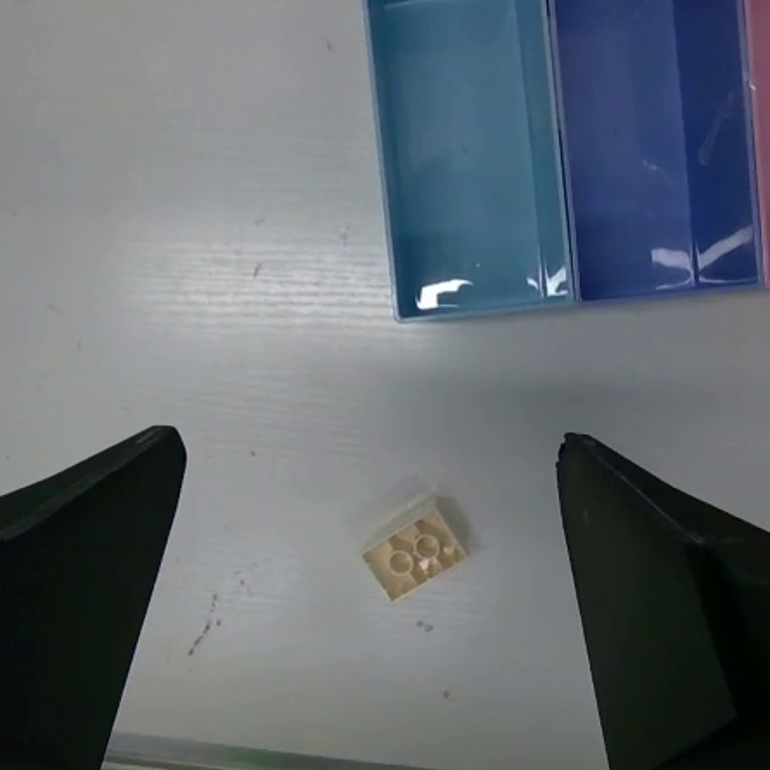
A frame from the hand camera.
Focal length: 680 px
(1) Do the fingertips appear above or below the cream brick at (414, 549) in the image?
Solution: Above.
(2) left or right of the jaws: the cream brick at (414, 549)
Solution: Right.
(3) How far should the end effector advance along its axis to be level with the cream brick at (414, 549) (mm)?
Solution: 66 millimetres.
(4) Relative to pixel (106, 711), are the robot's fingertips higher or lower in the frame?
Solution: Higher.
